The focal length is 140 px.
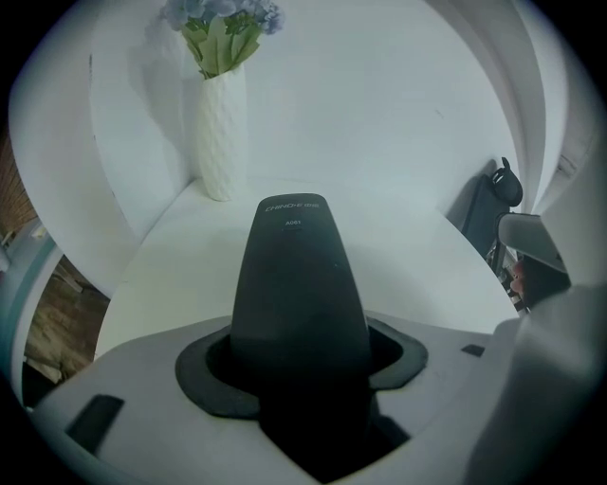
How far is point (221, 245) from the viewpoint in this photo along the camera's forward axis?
0.517ft

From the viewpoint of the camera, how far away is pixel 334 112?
0.734 feet

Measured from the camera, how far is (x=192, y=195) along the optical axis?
20.6cm

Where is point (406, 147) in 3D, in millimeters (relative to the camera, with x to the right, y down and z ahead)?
(265, -246, 286)

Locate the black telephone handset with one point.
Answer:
(299, 284)

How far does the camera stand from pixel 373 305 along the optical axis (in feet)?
0.466

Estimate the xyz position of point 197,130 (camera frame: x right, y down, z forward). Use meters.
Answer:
(-0.145, -0.152, 0.138)

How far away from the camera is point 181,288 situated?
11.2 centimetres

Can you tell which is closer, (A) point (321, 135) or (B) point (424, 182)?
(A) point (321, 135)

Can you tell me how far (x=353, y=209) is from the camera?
0.919 ft

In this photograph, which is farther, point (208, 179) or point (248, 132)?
point (248, 132)

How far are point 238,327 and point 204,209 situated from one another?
198 mm

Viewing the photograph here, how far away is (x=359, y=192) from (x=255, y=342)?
0.379 m

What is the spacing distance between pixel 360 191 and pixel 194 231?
37.3 centimetres

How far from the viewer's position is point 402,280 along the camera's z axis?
0.173m

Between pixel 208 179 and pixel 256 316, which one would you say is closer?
pixel 256 316

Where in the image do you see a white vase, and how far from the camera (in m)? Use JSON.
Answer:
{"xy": [220, 132], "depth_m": 0.149}

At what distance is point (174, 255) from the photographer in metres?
0.132

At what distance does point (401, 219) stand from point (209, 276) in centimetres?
38.9
